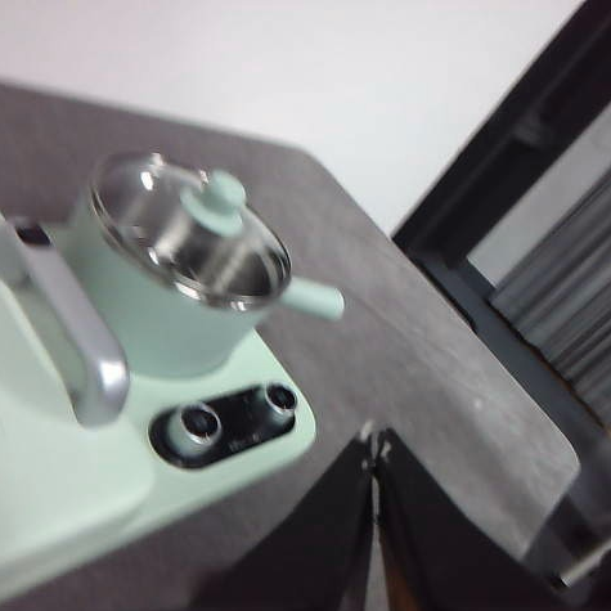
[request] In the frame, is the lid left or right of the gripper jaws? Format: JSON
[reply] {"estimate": "left"}
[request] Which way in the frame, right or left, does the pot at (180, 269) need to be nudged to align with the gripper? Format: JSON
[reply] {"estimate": "right"}
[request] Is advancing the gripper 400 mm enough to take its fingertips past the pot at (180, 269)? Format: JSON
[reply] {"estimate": true}
